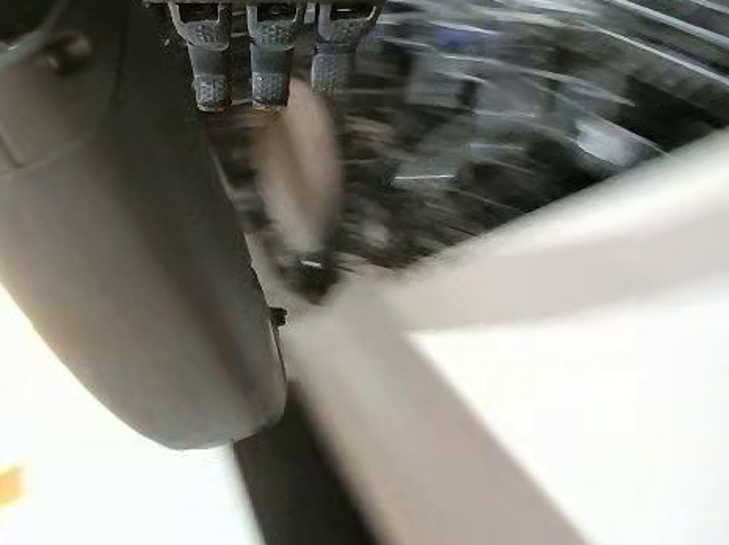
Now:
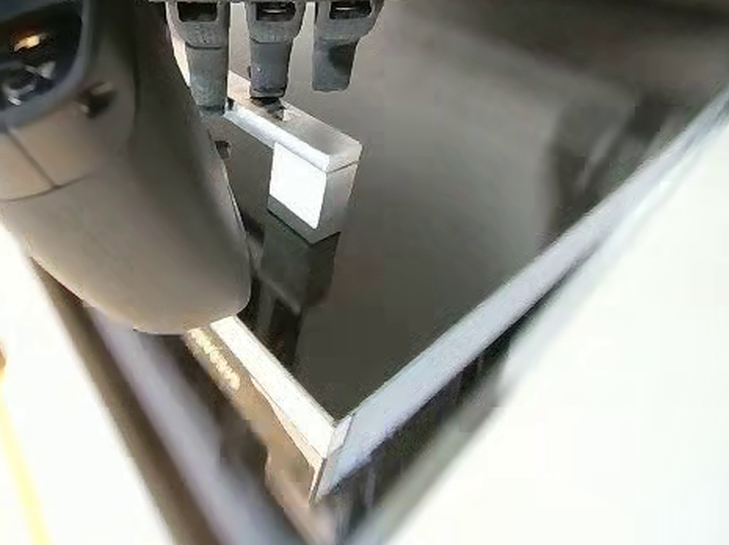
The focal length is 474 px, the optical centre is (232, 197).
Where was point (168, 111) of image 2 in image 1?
on the gripper
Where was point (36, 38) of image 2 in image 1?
moved
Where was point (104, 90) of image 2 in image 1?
on the gripper
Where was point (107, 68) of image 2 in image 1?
on the gripper
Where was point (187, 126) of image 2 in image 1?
on the gripper
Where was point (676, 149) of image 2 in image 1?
out of view
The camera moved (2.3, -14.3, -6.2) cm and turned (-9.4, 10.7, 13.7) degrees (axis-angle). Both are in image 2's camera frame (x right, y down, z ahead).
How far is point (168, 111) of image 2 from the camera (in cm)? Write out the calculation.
In image 1: it moves with the camera, so can't triangulate
Depth ≈ 7.2 cm
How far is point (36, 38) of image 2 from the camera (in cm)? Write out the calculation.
In image 1: it moved, so can't triangulate
Depth ≈ 5.7 cm
